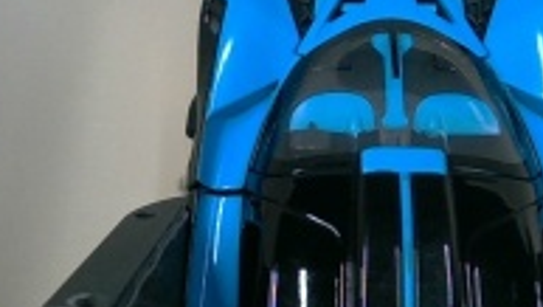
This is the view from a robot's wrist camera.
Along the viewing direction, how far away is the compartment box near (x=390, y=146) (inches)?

Not in view.

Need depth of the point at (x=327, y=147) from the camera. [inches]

3.5

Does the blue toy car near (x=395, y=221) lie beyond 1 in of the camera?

Yes.

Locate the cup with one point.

Not visible.

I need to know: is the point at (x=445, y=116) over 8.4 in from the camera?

No.

